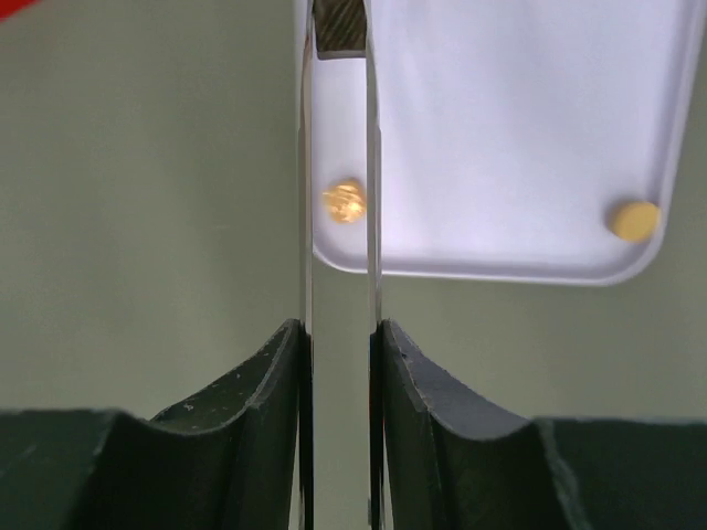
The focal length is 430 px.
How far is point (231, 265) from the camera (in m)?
0.319
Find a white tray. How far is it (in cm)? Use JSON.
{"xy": [534, 115], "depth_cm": 26.3}
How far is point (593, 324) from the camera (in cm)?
28.9
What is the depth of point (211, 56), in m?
0.286
